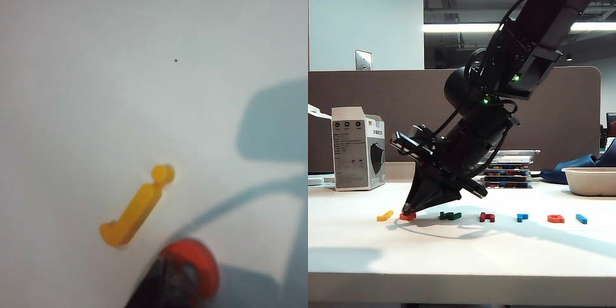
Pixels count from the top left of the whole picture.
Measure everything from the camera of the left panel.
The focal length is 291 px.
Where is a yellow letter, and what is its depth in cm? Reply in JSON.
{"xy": [135, 208], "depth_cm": 11.2}
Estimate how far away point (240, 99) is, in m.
0.100
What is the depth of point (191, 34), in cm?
11.4
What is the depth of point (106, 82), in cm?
13.4
